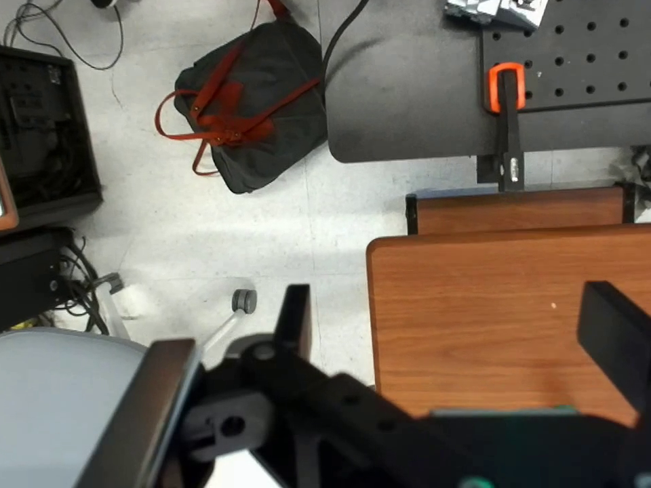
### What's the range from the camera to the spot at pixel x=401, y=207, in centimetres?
About 127 cm

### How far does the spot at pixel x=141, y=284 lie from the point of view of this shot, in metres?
About 1.45 m

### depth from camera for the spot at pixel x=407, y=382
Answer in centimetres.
About 56 cm

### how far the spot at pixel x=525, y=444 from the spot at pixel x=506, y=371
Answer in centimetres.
About 49 cm

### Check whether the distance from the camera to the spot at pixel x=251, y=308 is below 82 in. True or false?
True

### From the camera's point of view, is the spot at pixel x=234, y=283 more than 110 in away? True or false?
False

